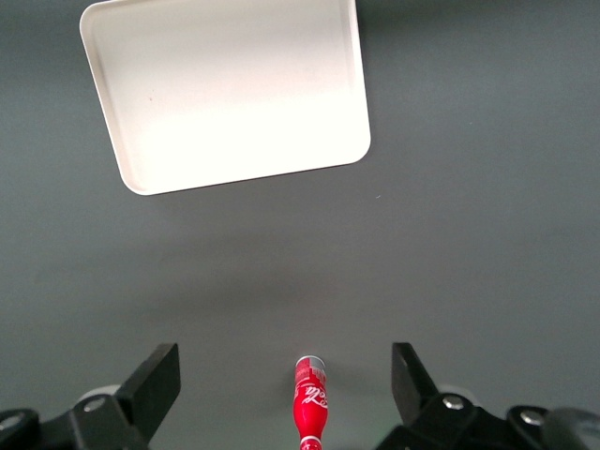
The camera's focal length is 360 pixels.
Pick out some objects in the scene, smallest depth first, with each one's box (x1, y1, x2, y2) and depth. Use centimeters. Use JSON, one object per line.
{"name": "red bottle", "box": [293, 356, 328, 450], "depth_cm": 52.1}
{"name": "white tray", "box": [81, 0, 370, 195], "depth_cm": 52.3}

